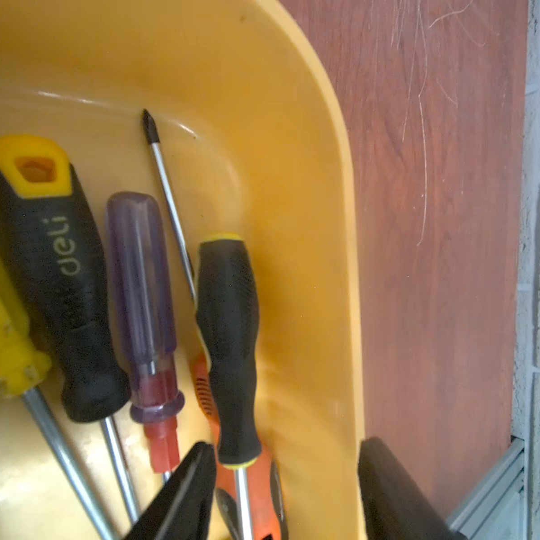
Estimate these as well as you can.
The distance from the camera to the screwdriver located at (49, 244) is 9 centimetres.
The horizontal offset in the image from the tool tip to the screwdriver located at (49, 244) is 7 centimetres left.
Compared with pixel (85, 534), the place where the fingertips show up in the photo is higher.
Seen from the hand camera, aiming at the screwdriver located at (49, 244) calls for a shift up.
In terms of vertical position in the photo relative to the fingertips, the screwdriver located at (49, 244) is further up.
